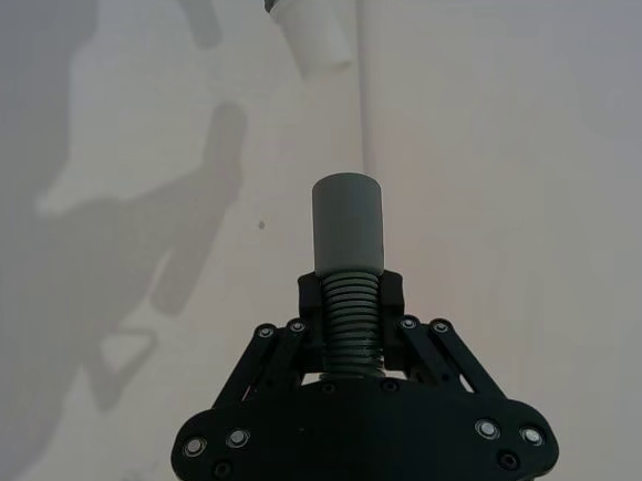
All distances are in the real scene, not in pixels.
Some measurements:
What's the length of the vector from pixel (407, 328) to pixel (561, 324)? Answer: They're about 0.250 m apart.
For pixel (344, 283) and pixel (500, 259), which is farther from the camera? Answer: Probably pixel (500, 259).
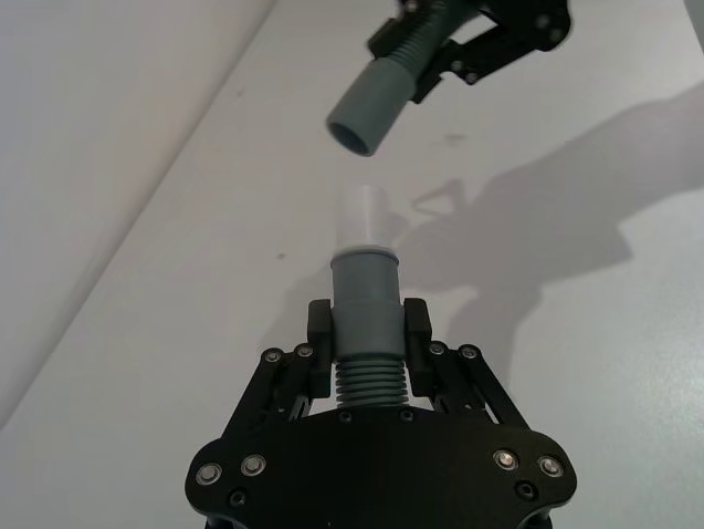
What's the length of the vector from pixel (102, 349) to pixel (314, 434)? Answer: They're about 0.298 m apart.
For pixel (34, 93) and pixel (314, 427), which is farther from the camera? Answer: Probably pixel (34, 93).
